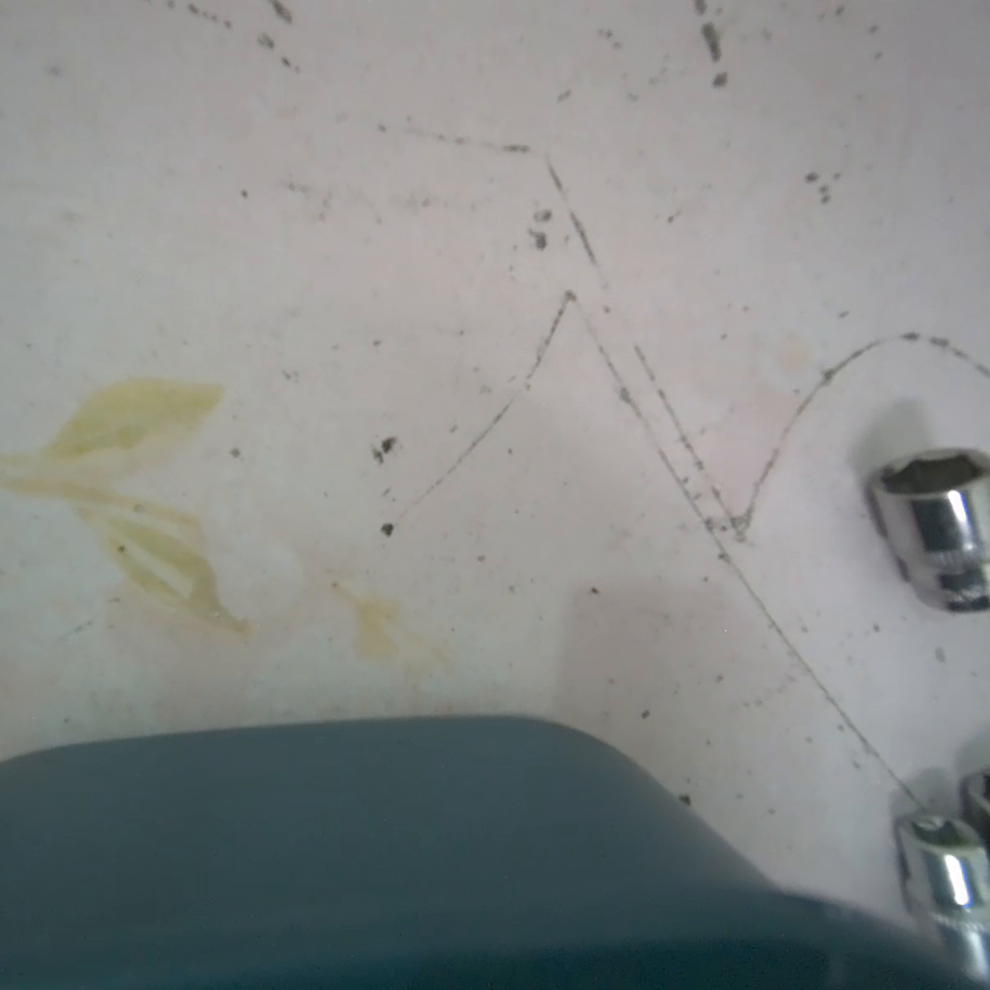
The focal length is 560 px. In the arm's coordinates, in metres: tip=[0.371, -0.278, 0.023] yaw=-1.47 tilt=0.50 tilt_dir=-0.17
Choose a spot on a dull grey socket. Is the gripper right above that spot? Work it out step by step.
Dull grey socket: at (939, 500)
Where the gripper would land: (429, 767)
Gap right in the image ~ 0.089 m
Gap up in the image ~ 0.047 m
Image right, in the arm's axes = (cos(yaw), sin(yaw)) = (cos(-1.47), sin(-1.47)) = (0.101, -0.995)
Image up, in the arm's axes = (-sin(yaw), cos(yaw)) = (0.995, 0.101)
Move = gap right * image right + gap up * image up = 0.089 * (0.101, -0.995) + 0.047 * (0.995, 0.101) = (0.056, -0.084) m
Goal = tip + move = (0.371, -0.278) + (0.056, -0.084) = (0.427, -0.362) m
Length of the move = sqrt(0.056**2 + (-0.084)**2) = 0.101 m
Lined up (within 0.02 m)? 0.101 >= 0.02, so no
